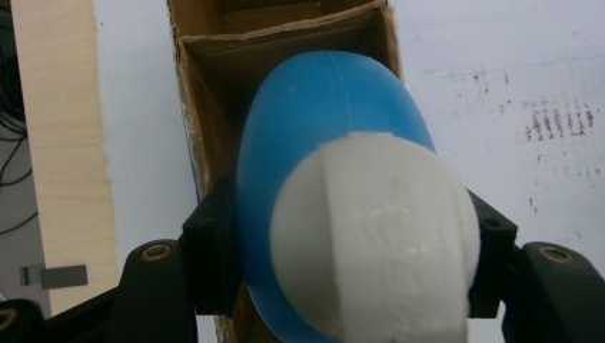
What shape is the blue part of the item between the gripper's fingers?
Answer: It is a rounded oval shape.
In terms of distance from the camera, by what margin does the open cardboard box at (208, 65) exceed the spot at (557, 270)? I need it in inches.
Answer: It's 3.9 inches deeper.
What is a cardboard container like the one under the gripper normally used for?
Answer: Storing or shipping items
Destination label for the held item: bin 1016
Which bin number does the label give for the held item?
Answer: The label says the held item should go in bin 1016.
camera distance: the spot at (229, 83) less than the spot at (153, 192)?
Answer: yes
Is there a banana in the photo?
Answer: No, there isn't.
the spot at (495, 247) or the spot at (338, 27) nearer to camera
Answer: The spot at (495, 247) is nearer.
Report the depth value at the spot at (424, 49). I need it in inches.
Answer: It's roughly 12.1 inches from the lens.
